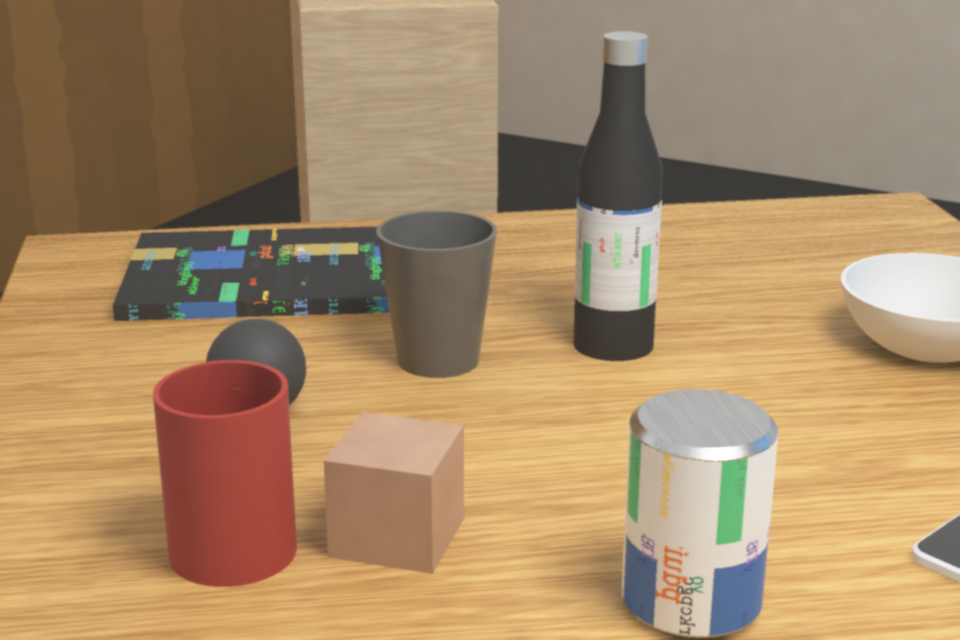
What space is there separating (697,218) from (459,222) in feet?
1.211

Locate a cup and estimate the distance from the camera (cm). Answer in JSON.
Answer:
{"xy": [437, 288], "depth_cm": 99.5}

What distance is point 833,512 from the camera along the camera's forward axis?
860 millimetres

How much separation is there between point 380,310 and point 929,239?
50.9 centimetres

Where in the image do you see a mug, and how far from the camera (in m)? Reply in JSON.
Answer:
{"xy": [226, 472], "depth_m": 0.760}

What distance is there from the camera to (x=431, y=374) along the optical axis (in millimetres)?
1030

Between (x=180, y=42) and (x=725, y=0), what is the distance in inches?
64.84

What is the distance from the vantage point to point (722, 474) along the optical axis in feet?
2.302

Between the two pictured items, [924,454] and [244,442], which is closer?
[244,442]

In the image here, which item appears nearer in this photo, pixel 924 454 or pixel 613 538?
pixel 613 538

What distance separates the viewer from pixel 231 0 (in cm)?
420.1

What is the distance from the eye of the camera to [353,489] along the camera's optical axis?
0.792 m

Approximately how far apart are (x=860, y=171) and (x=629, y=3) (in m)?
0.897

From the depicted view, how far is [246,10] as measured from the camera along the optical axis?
4.269 metres

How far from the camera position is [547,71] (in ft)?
15.864

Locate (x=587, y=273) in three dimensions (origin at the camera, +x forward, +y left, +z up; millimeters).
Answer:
(1042, -77, 33)

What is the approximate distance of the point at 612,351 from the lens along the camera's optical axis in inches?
41.52

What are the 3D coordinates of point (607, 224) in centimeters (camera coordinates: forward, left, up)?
(101.8, -8.9, 6.7)

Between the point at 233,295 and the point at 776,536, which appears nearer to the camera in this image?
the point at 776,536
